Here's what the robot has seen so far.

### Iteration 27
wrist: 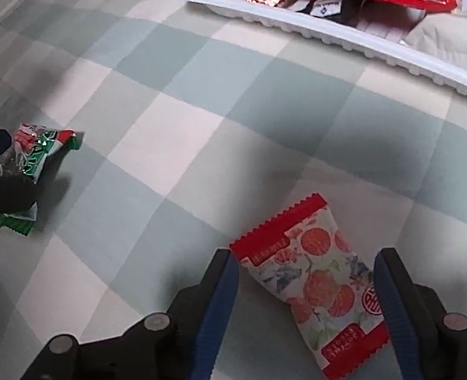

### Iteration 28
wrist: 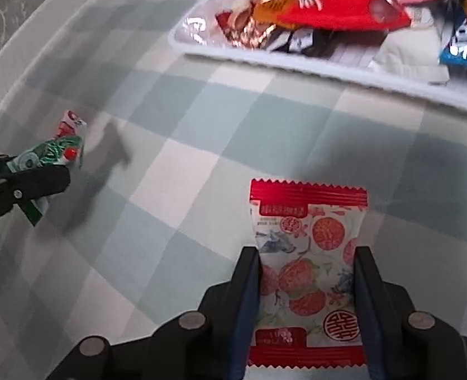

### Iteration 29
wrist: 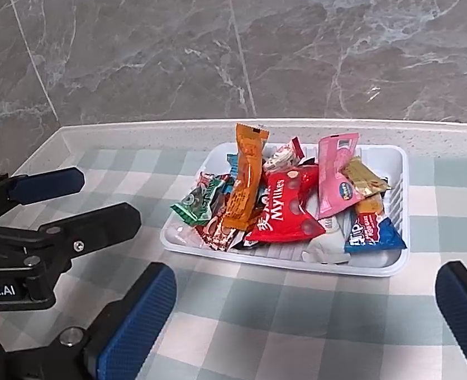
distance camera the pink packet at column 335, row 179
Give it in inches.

12.9

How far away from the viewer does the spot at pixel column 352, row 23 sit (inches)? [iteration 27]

7.6

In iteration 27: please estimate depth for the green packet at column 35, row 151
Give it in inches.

7.3

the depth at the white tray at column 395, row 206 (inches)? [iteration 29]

13.8

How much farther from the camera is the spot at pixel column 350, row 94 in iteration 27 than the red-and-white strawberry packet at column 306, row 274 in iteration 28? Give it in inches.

2.5

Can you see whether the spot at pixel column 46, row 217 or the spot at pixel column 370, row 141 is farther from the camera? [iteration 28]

spot at pixel column 46, row 217

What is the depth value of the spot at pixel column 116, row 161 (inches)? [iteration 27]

7.4

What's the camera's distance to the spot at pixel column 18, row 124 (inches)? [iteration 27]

9.1

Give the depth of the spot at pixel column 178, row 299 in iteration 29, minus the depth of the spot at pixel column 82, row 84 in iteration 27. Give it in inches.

5.1

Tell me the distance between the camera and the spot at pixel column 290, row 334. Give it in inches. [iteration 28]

4.2

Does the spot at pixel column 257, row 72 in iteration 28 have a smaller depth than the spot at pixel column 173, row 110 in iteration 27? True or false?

False.

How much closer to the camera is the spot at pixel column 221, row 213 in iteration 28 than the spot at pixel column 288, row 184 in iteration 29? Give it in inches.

5.7

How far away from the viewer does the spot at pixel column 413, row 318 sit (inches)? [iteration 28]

2.9

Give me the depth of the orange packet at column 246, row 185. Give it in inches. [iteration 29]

15.1

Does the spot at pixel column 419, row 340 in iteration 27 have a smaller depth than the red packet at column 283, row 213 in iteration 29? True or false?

True.

